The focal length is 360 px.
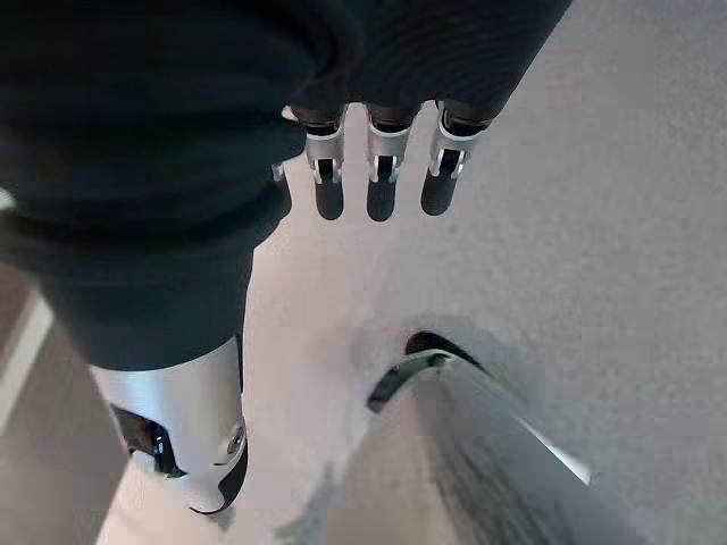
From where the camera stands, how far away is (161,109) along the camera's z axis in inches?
2.12

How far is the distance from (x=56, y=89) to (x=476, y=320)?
0.740 m

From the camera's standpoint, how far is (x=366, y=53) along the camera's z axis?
72mm

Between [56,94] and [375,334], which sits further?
[375,334]

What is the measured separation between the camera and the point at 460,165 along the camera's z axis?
169mm

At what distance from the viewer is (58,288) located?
63 mm

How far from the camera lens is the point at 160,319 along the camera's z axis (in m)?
0.073

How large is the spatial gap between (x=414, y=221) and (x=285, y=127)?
0.725 m

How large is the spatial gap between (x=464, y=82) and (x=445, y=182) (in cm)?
9.7

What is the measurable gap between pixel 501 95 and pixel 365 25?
4.8 cm

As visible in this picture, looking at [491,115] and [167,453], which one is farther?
[491,115]

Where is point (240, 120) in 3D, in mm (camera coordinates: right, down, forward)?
(-18, -29, 62)

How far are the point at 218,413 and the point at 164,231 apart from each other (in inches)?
2.20

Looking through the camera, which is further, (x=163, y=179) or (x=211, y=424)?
(x=211, y=424)

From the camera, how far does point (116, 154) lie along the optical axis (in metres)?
0.053

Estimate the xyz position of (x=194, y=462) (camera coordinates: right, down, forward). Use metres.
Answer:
(-0.042, 0.048, 0.100)

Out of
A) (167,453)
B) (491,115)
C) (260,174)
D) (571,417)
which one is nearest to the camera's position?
(260,174)

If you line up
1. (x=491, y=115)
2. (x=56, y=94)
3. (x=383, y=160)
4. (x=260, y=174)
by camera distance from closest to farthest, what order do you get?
1. (x=56, y=94)
2. (x=260, y=174)
3. (x=491, y=115)
4. (x=383, y=160)

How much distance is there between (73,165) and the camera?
0.053 metres

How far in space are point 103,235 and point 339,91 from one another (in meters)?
0.059

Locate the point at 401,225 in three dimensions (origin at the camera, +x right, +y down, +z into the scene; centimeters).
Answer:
(12.1, -13.8, 77.4)

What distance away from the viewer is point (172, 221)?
63mm

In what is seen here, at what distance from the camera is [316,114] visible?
0.128m
